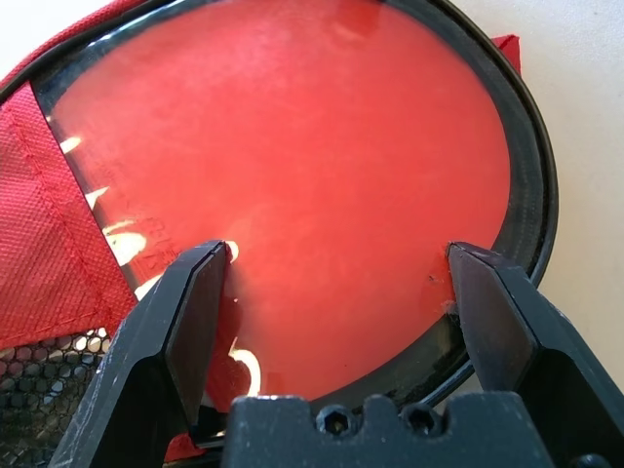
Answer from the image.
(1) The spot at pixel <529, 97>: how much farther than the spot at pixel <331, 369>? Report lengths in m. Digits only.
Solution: 0.034
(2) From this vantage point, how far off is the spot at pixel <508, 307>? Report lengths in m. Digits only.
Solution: 0.083
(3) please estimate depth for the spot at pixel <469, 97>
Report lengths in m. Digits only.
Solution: 0.152
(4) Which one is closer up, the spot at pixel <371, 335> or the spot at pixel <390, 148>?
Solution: spot at pixel <371, 335>
